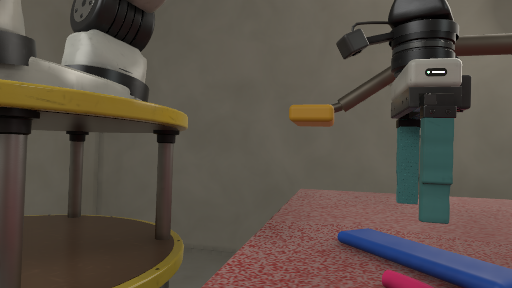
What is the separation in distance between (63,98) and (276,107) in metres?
2.424

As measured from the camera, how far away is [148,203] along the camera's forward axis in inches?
116.54

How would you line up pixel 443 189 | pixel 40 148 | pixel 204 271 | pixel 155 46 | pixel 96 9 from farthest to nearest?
pixel 155 46
pixel 40 148
pixel 204 271
pixel 96 9
pixel 443 189

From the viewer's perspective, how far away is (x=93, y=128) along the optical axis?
633mm

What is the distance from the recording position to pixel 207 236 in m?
2.825

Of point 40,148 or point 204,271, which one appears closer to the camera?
point 204,271

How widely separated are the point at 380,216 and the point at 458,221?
0.441 feet

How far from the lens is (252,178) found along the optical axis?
2.750 m

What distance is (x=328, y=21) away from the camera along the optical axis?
2.644m

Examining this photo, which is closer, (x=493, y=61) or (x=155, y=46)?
(x=493, y=61)

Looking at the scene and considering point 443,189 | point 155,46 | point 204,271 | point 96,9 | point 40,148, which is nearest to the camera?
point 443,189

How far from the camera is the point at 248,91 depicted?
277.8 centimetres

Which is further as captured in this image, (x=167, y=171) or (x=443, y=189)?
(x=167, y=171)

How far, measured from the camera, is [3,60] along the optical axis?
36.5 centimetres

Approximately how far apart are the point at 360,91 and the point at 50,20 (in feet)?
8.812

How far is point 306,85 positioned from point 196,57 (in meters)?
0.980

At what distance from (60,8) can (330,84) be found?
219.4 centimetres

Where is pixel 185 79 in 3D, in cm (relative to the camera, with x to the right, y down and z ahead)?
(-61.0, -55.8, 291.2)

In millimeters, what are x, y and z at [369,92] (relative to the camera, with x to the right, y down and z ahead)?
(236, -107, 701)

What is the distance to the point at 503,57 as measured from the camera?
235.8 centimetres

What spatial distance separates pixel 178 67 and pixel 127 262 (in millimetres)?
2631

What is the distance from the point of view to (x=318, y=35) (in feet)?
8.724

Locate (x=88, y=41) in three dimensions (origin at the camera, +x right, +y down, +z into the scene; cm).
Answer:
(-29.0, -17.8, 58.3)
